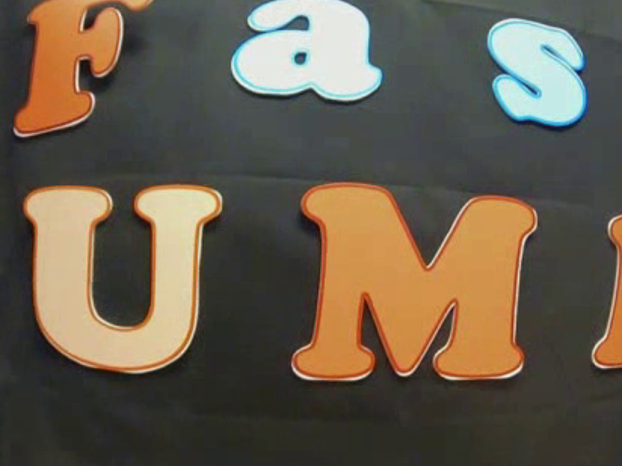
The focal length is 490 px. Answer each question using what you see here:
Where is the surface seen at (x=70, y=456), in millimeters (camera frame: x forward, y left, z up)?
(444, 275, -282)

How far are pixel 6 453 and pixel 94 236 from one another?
12.55 inches

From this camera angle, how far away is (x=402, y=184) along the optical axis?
0.512 metres

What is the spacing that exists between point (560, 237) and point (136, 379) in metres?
0.527

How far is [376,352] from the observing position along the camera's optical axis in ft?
1.643

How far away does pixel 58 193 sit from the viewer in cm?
48.1

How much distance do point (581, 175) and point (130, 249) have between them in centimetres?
54.5

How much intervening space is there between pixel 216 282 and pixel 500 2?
0.559 m

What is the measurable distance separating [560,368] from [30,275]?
645 mm

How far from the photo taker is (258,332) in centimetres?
49.5

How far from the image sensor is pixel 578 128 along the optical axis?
546 mm

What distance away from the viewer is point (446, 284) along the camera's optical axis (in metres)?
0.511

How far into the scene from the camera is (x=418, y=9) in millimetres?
538

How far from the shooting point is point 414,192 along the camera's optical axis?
51.4cm

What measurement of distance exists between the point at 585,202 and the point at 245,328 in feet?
1.467

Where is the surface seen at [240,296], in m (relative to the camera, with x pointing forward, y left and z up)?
(0.493, 0.073, -0.074)

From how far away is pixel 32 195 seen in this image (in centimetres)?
47.8

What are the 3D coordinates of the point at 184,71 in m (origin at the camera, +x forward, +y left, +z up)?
(0.509, 0.140, 0.211)
